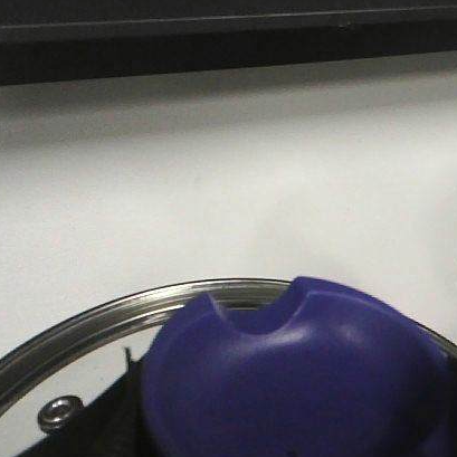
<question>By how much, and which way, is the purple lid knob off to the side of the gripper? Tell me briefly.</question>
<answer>Roughly 0.2 cm to the left.</answer>
